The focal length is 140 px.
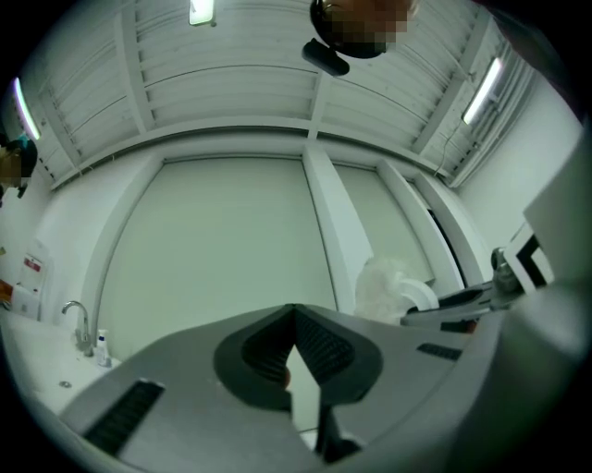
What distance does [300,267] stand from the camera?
807 mm

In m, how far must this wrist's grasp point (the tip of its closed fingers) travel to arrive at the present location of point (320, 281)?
0.719

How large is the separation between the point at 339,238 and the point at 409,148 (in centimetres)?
224.6

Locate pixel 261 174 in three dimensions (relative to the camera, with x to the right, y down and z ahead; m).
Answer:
(-0.321, -0.558, 1.189)

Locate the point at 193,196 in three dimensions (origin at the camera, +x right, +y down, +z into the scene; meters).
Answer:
(-0.803, -0.305, 0.924)

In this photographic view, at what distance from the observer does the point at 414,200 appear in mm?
1196

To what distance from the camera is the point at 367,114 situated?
1.264m

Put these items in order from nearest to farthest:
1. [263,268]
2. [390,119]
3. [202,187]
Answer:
[263,268], [202,187], [390,119]

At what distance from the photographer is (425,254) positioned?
107.4cm

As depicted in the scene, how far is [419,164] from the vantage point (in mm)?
1796

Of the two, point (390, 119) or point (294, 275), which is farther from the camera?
point (390, 119)

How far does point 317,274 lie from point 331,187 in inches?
25.48

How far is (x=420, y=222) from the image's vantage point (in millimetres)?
1145

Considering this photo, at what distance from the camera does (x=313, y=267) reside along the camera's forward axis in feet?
2.698

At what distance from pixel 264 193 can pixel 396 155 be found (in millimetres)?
2096

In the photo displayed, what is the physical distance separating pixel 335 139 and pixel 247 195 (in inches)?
50.45

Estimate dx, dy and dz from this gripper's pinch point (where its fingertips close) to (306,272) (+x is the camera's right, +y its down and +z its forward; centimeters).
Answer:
(5.0, 16.7, 68.6)

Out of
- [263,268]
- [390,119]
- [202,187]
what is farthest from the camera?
[390,119]

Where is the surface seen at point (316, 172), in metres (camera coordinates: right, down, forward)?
(0.167, -0.524, 1.092)

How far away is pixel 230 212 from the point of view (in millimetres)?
915

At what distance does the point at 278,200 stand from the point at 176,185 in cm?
92.8

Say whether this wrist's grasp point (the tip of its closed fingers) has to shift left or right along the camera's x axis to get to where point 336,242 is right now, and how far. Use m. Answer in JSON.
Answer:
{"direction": "right", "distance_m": 0.220}

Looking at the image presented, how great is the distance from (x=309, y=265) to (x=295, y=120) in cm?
141.2

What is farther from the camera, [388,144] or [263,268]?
[388,144]

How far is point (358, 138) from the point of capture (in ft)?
4.599

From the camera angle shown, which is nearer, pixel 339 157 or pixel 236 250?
pixel 236 250

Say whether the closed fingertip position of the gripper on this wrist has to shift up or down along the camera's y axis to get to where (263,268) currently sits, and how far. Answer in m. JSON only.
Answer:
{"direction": "down", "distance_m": 0.134}
